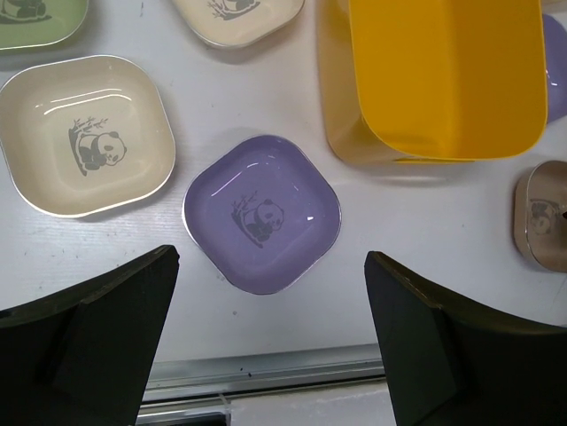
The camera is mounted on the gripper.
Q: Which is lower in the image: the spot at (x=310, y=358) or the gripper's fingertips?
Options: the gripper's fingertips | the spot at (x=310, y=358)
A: the spot at (x=310, y=358)
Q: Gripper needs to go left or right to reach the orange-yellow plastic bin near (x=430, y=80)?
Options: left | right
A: right
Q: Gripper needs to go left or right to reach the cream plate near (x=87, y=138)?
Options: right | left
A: left
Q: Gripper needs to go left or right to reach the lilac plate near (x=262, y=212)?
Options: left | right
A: left
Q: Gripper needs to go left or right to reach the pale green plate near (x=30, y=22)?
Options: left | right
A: left
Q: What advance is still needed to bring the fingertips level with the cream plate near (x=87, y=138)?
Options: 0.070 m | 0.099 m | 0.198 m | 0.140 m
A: 0.198 m
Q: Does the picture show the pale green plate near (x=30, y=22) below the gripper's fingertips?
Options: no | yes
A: no
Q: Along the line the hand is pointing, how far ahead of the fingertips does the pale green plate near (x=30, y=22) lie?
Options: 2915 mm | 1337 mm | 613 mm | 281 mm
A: 281 mm
